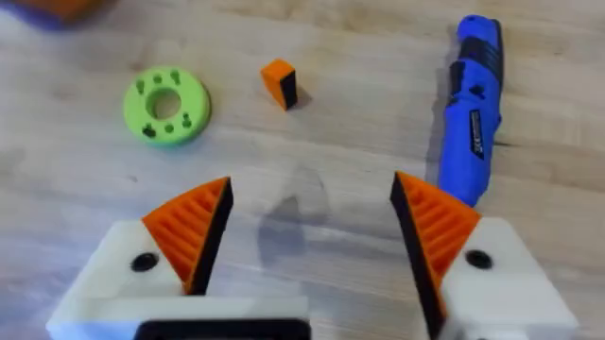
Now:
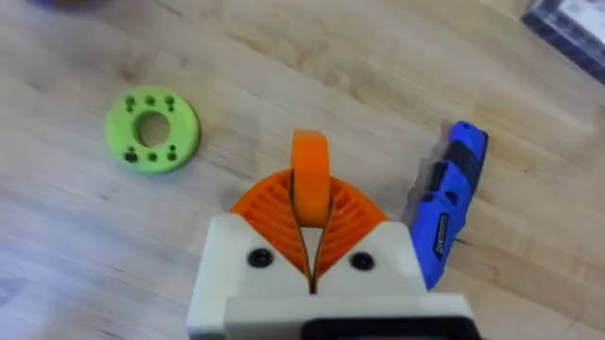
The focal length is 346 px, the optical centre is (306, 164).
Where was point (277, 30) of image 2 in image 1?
out of view
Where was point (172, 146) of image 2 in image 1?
[185, 114]
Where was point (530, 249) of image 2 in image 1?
[589, 135]
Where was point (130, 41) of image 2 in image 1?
[131, 35]
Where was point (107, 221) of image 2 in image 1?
[144, 202]
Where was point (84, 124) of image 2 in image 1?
[106, 118]
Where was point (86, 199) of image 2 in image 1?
[121, 186]
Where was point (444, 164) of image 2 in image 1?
[461, 64]
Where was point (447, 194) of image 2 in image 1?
[472, 90]
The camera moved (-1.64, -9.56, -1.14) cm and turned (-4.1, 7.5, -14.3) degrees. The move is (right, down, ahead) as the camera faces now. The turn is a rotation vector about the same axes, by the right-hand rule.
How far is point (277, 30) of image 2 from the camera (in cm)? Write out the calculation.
Same point in image 1: out of view, so can't triangulate
Estimated depth ~ 39.6 cm
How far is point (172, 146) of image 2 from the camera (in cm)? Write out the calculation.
Same point in image 1: (185, 114)
Lens distortion: small
With the camera's turn undone = (185, 114) rotated by (4.1, -7.5, 14.3) degrees = (150, 49)
Parallax in y = 49 - 146 = -97 px
Pixels from centre = 49 - 164 = -115 px
Depth = (focal length * move down - pixels from centre * move ahead) / parallax = (346 * (-9.56) - (-115) * (-1.14)) / (-97) = (-3307.76 - 131.1) / (-97) = -3438.86 / (-97) = 35.5 cm
